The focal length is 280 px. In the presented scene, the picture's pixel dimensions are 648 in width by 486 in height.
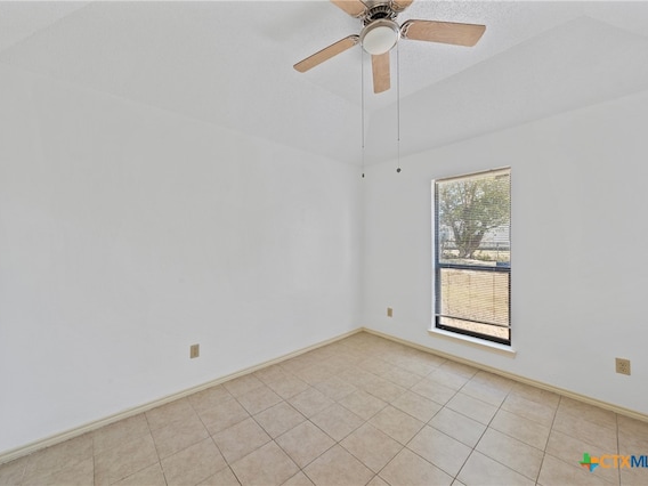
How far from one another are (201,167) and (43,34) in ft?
3.78

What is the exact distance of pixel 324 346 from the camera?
11.3ft

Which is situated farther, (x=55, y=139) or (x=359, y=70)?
(x=359, y=70)

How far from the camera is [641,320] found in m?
2.15

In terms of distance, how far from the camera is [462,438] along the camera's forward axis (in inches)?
74.3

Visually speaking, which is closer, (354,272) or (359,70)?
(359,70)

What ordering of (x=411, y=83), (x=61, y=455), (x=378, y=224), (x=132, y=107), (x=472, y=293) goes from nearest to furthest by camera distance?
(x=61, y=455)
(x=132, y=107)
(x=411, y=83)
(x=472, y=293)
(x=378, y=224)

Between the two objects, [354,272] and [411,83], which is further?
[354,272]

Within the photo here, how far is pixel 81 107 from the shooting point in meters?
1.83

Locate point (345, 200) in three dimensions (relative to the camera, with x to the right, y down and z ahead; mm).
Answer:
(270, -575, 3769)

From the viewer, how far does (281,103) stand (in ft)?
8.26

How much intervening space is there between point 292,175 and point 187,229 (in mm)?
1322

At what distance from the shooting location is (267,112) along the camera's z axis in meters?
2.56

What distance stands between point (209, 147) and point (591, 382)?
3.70m

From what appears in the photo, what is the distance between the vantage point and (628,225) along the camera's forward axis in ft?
7.14

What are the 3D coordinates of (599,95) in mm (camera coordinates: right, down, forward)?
(2071, -1116, 2214)

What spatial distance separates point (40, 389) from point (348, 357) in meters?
2.54

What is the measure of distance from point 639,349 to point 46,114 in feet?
14.4

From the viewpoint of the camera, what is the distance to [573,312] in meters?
2.41

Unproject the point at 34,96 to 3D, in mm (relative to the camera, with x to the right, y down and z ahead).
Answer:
(-1824, -923, 1672)

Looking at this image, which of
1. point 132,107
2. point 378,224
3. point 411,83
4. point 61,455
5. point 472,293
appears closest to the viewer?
point 61,455

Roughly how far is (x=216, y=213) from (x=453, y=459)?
2.47 metres

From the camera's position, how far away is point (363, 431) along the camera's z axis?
1.92m
